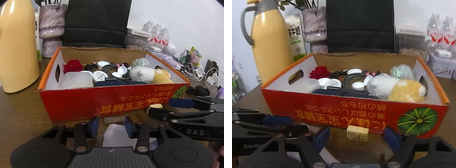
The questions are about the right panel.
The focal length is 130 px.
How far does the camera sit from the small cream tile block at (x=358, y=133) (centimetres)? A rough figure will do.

17 centimetres

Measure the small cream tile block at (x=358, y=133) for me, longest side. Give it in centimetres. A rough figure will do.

3 centimetres

